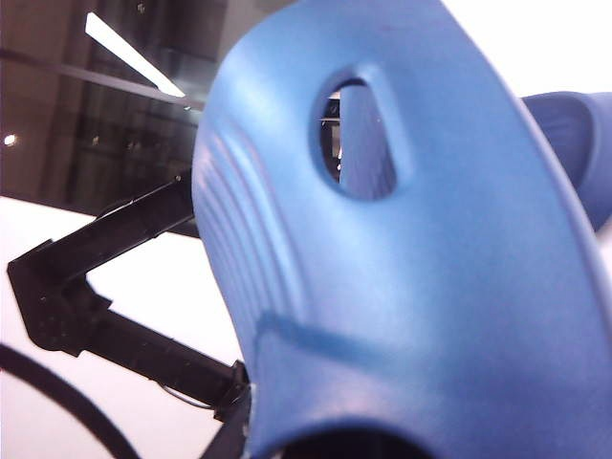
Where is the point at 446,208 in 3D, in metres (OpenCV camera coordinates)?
(0.025, -0.004, 0.080)

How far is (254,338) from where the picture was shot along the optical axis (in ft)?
0.324

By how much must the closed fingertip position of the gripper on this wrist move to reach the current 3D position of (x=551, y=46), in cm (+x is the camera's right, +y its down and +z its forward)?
(17.8, -16.6, 21.2)

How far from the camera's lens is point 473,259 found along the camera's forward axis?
0.252 ft

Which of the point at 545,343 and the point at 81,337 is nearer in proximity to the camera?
the point at 545,343

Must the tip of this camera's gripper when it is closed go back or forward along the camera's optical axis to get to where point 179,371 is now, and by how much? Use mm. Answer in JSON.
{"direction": "forward", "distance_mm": 439}

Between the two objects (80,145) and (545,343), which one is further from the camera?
(80,145)

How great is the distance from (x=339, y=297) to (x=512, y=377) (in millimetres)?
32

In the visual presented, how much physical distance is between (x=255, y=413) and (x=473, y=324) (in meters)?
0.045

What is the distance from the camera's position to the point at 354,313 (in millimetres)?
81

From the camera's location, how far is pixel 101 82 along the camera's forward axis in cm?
350.9

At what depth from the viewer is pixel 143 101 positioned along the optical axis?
3610mm

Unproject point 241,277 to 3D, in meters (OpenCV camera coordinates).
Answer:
(-0.016, 0.012, 0.101)

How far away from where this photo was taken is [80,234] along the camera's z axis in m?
0.448

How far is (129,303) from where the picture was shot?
3.510 ft

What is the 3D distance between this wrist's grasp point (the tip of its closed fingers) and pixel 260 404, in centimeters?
0.7

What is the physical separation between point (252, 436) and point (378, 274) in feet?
0.122

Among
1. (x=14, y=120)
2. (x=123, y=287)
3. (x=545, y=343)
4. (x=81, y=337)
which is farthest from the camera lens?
(x=14, y=120)

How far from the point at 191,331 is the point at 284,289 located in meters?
1.066

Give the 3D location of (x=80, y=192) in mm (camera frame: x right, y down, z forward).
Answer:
(-1955, -300, 3705)

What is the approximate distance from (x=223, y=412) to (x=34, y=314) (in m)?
0.257

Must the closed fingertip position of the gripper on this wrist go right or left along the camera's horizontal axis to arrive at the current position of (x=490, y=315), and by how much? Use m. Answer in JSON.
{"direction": "right", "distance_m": 0.039}

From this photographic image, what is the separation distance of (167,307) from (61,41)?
3.368 metres

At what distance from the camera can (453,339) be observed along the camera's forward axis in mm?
75

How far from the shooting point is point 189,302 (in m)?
1.098

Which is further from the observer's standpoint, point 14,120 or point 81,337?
point 14,120

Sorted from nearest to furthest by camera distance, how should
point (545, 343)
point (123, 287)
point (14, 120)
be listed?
point (545, 343) → point (123, 287) → point (14, 120)
